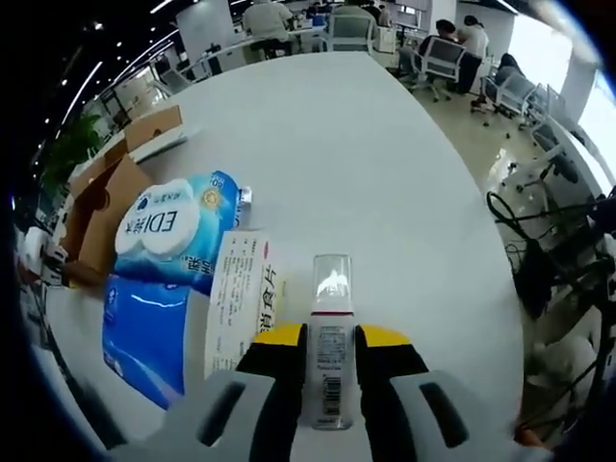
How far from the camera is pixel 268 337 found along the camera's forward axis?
87mm

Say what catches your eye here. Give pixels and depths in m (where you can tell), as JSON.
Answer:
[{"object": "soft blue tissue pack", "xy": [159, 254], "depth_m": 0.105}, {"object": "white table", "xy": [385, 155], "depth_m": 0.224}, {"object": "cardboard box", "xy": [101, 212]}, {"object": "small white bottle", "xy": [330, 313], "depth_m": 0.102}]

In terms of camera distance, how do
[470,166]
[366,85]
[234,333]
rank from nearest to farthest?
1. [234,333]
2. [366,85]
3. [470,166]

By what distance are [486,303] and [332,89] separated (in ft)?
1.403

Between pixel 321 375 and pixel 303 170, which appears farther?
pixel 303 170

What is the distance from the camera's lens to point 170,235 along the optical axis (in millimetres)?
110

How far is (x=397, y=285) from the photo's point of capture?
6.05 inches

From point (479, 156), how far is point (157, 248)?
2181mm

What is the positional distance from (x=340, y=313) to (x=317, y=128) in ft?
0.823

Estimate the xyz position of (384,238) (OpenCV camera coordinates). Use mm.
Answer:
(56, 3, 174)

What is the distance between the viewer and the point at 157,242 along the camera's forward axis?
4.24 inches

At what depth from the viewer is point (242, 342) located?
7.8 cm

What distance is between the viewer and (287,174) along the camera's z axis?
22.0 cm

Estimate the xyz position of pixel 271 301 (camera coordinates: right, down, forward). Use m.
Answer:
(-0.026, 0.036, 0.103)

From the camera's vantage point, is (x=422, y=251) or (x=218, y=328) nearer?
(x=218, y=328)

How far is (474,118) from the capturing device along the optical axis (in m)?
1.715

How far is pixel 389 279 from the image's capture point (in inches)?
6.16

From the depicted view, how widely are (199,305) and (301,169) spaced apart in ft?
0.575
